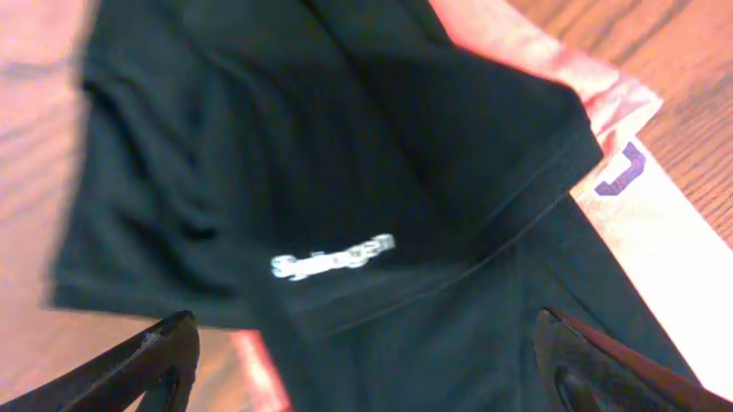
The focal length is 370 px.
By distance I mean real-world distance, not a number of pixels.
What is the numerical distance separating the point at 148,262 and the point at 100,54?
5.21 inches

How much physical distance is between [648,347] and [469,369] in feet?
0.26

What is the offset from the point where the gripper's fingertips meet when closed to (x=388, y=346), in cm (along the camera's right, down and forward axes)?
(1.2, 3.2, 8.1)

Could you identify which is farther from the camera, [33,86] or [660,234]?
[33,86]

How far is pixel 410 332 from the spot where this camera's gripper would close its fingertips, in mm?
87

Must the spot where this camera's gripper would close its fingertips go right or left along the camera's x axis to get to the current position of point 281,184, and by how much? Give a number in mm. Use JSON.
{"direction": "left", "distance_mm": 42}

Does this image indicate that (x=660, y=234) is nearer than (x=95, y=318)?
Yes

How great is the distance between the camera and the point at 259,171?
193 mm

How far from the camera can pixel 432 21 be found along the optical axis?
196 mm

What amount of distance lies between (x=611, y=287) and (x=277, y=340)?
15.8 centimetres

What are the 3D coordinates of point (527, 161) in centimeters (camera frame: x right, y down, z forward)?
(7.6, -2.0, 17.1)

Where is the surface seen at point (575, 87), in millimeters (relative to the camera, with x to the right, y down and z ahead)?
(99, -54, 172)

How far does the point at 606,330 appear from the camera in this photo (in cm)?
16.7

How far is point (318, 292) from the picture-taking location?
0.574 ft

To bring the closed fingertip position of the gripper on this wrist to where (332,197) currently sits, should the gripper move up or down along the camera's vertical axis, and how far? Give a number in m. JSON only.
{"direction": "up", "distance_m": 0.038}

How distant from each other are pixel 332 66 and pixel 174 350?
0.16 metres

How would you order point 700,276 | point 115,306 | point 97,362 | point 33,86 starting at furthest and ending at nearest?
1. point 33,86
2. point 115,306
3. point 700,276
4. point 97,362

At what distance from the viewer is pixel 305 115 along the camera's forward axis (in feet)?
0.64

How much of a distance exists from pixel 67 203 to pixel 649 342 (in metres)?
0.31

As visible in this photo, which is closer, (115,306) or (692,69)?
(692,69)

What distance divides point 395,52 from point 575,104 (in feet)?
0.30

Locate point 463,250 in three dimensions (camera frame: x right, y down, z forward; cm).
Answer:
(4.6, 2.1, 17.2)

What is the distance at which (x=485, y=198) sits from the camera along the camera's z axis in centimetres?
17.3

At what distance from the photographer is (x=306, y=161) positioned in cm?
19.0

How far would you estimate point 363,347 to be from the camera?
0.18 m

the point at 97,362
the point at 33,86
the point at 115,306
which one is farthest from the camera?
the point at 33,86

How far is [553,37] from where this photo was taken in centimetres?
19.0
